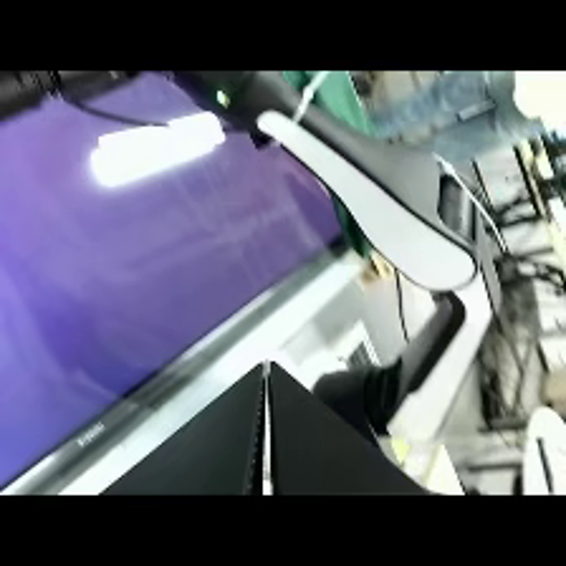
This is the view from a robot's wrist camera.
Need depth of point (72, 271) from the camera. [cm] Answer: Approx. 52.0 cm.
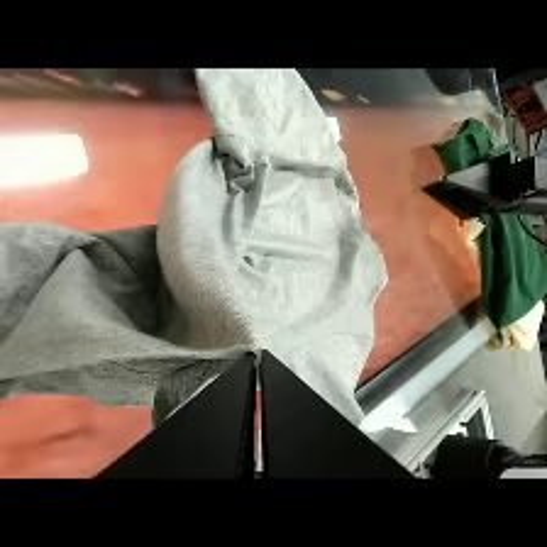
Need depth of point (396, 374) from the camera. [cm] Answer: Approx. 80.5 cm.
